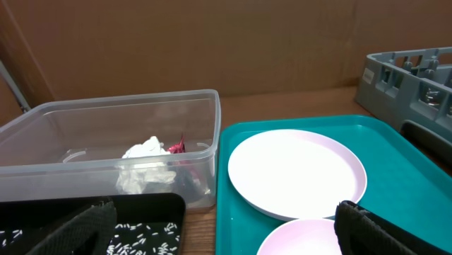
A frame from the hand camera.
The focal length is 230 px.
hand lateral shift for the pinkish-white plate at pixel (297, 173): 10.5 centimeters right
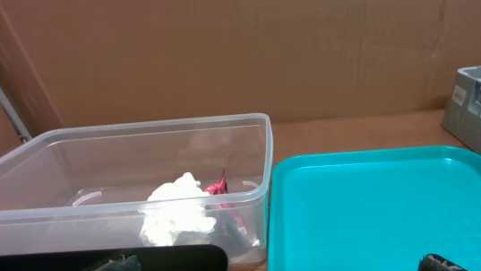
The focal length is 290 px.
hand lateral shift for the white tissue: 8.8 centimeters left
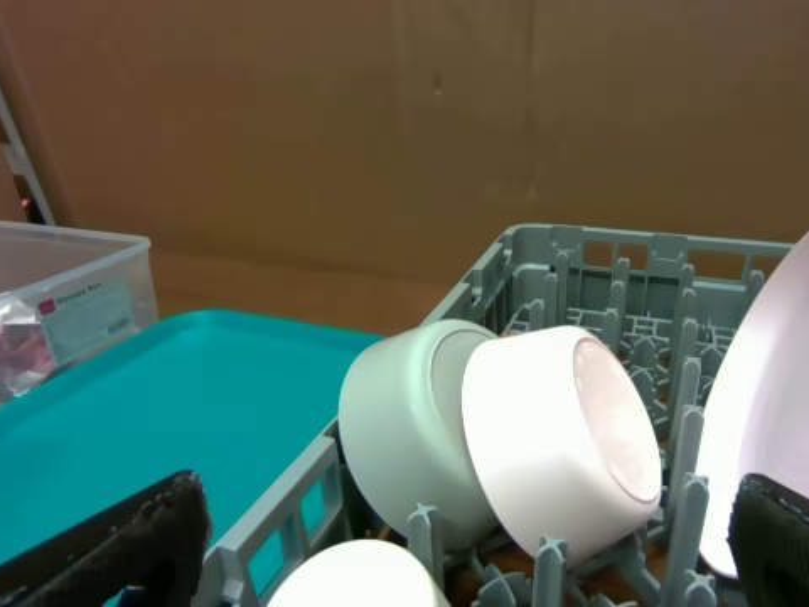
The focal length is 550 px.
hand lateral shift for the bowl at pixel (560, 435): 3.8 centimeters right
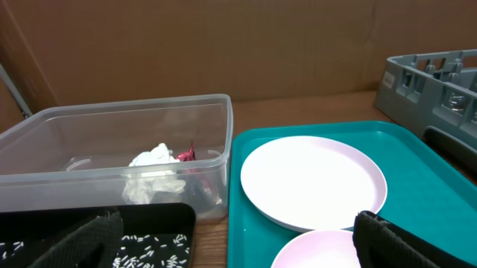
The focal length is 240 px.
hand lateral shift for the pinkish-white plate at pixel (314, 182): 10.5 centimeters right
